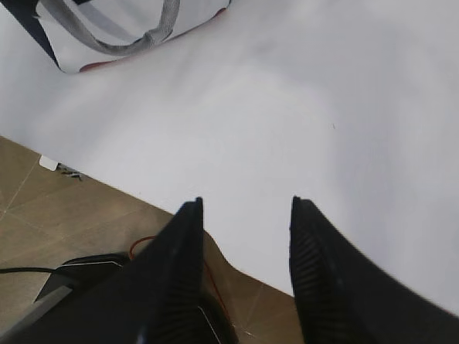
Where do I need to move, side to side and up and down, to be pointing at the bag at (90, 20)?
Left by 14.1 cm; up by 3.2 cm
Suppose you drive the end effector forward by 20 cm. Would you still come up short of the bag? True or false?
True
